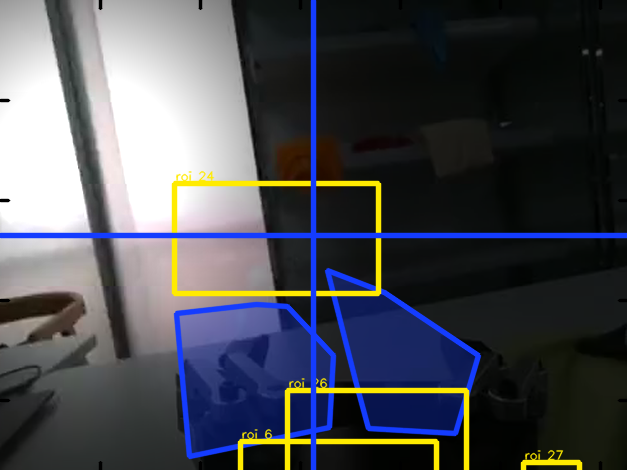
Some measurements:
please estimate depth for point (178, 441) 0.39 metres
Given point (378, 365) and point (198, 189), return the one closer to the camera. Point (378, 365)
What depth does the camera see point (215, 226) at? 1.78 metres
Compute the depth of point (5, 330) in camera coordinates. 1.67 metres
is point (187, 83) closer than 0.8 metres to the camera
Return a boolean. False
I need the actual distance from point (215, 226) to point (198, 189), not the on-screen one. 0.17 metres
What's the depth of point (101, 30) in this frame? 1.71 metres
